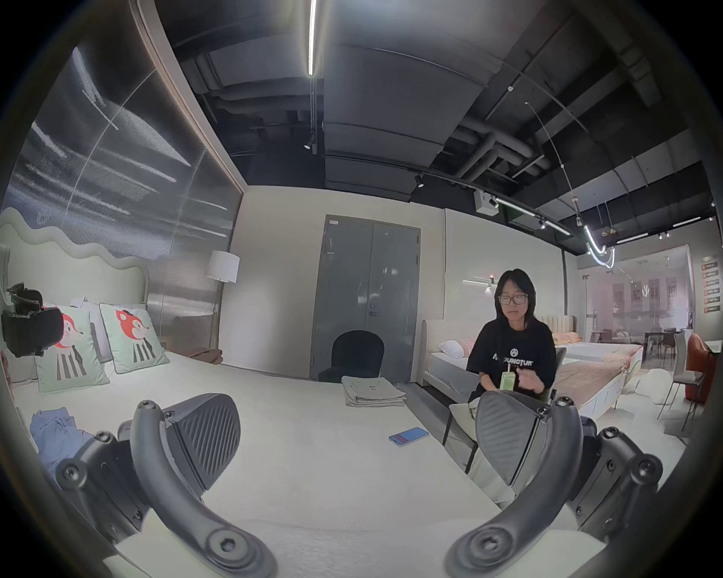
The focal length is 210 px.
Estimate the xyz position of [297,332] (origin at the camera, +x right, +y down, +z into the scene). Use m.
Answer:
(-0.841, 0.552, 2.712)

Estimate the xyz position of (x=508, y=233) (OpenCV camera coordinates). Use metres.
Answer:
(2.788, -1.087, 3.366)

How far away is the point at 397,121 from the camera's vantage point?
1645mm

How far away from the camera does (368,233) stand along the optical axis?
3.021 metres

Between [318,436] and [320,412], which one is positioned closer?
[318,436]

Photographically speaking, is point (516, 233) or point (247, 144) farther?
point (516, 233)

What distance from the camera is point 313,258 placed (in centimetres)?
286.0

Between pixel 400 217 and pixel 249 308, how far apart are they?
8.386 ft

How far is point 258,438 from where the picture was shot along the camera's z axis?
1.771ft

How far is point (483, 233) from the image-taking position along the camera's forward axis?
3.289 meters

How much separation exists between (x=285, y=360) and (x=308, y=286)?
40.99 inches

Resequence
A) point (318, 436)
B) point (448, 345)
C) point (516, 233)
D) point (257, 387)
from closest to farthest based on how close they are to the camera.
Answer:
point (318, 436) → point (257, 387) → point (448, 345) → point (516, 233)

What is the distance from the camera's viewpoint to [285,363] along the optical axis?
2.634 metres

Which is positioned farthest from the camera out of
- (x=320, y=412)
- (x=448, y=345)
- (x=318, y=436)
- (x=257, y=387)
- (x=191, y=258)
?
(x=448, y=345)

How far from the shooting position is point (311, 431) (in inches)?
25.94

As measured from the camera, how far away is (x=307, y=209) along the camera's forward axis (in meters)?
2.933

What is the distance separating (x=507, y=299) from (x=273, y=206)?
310.8cm

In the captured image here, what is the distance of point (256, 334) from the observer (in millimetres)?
2613

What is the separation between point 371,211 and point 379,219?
0.177 metres

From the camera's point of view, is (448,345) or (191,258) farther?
(448,345)

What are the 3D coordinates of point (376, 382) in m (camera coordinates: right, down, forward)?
(0.090, 0.553, 1.213)

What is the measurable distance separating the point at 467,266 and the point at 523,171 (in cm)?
205.7

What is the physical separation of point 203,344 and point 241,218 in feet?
6.150
